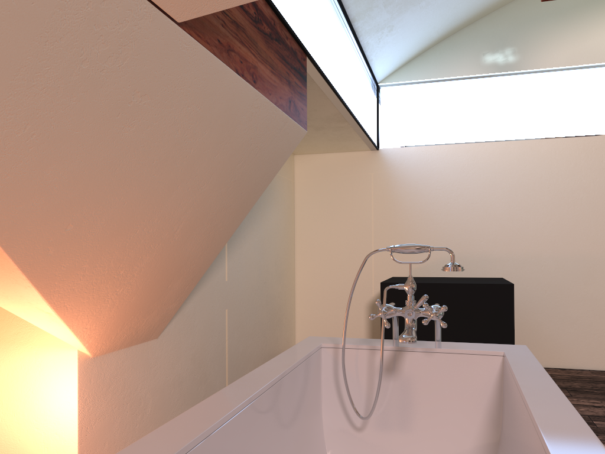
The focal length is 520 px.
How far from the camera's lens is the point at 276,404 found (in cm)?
141

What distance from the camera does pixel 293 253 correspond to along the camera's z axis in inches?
194

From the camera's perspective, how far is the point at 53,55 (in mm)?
1066

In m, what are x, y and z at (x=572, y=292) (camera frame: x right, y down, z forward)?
(2.24, 0.37, 4.33)

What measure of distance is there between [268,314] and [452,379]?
2.61 meters

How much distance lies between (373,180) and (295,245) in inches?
37.4

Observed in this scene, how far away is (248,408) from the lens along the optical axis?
1215 millimetres

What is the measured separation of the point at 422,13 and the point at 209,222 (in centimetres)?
279

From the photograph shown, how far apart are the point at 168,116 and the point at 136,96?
168mm

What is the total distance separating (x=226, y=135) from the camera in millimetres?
1850

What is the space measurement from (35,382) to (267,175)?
4.31 feet

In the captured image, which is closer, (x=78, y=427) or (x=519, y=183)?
(x=78, y=427)

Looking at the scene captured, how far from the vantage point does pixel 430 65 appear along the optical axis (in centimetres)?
471

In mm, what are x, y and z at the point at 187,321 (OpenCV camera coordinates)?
(-650, 418, 2963)

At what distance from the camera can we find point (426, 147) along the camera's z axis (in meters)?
4.67

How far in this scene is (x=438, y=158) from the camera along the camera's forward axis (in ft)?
15.2

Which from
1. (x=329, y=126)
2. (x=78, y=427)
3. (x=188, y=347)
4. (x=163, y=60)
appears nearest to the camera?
(x=163, y=60)

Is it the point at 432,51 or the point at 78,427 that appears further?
the point at 432,51

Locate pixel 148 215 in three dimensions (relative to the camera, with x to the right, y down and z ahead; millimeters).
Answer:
(-522, -110, 1776)

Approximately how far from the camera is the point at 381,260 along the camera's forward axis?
4760 millimetres

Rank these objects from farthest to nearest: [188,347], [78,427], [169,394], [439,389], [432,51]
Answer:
[432,51]
[188,347]
[169,394]
[78,427]
[439,389]

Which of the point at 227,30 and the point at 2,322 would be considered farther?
the point at 2,322

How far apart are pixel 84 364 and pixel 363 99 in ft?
10.2
